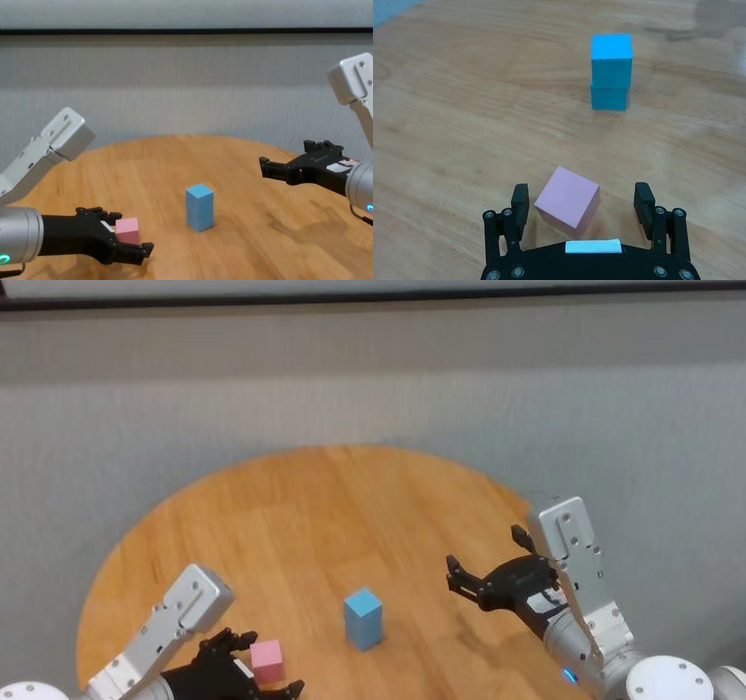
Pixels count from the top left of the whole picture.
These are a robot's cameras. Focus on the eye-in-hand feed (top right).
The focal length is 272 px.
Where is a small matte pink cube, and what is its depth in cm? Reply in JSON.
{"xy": [568, 198], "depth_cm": 16.5}
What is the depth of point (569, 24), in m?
0.334
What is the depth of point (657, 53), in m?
0.281
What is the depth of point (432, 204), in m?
0.207
